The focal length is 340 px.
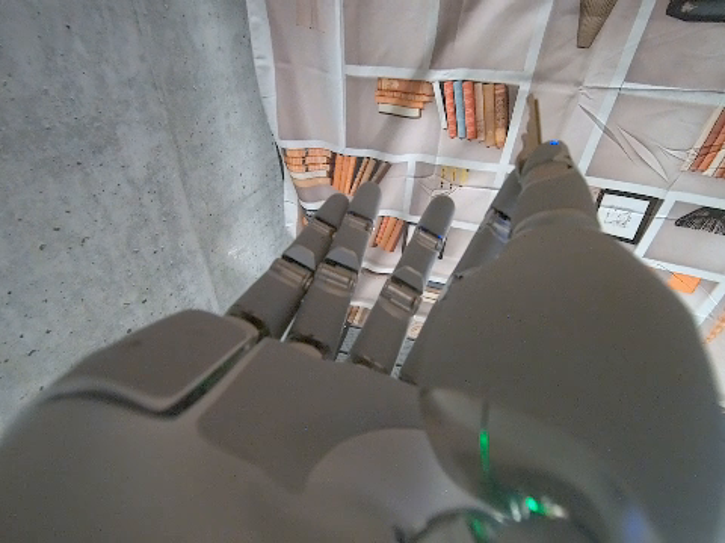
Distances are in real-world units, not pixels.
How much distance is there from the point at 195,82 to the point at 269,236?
46.1 cm

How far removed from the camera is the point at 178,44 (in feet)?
2.21

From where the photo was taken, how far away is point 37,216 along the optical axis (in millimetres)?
499

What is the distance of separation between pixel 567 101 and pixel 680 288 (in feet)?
1.53

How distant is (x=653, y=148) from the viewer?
59.4 centimetres

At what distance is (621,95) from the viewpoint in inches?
22.61

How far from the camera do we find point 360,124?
767 mm

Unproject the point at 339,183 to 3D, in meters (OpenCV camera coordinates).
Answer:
(-0.056, -0.206, 0.869)

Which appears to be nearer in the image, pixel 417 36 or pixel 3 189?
pixel 3 189

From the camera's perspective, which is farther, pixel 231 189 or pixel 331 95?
pixel 231 189

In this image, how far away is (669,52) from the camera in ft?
1.73

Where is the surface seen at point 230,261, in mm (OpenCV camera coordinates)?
(-352, -22, 936)

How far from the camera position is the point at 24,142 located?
47.3cm

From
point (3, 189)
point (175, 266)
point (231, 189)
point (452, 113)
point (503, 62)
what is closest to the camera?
point (3, 189)

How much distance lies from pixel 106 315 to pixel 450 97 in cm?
73.6

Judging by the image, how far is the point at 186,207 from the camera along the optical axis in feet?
2.48

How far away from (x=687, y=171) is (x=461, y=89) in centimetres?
44.5

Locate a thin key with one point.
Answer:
[532,115]
